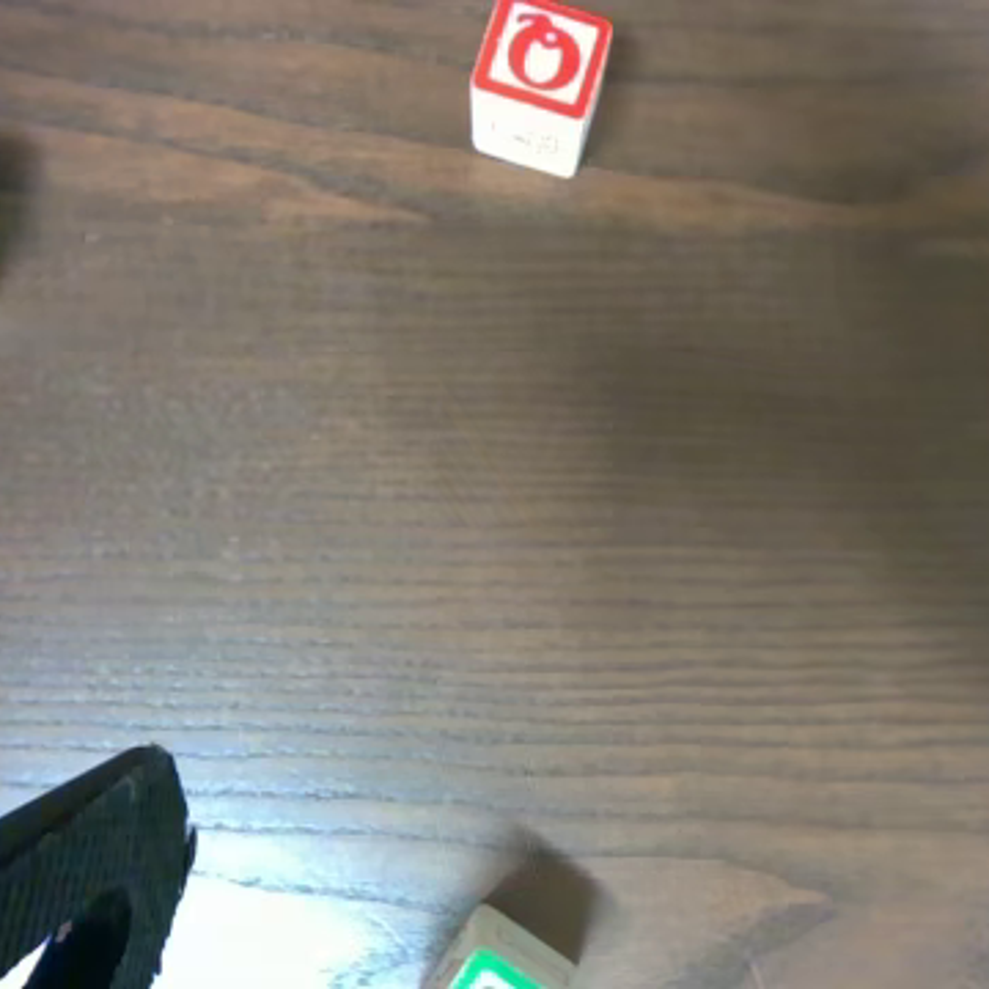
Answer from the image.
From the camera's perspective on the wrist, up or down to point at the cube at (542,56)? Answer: up
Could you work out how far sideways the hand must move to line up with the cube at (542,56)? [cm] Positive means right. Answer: -1.7
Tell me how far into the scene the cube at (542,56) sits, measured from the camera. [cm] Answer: 22.1
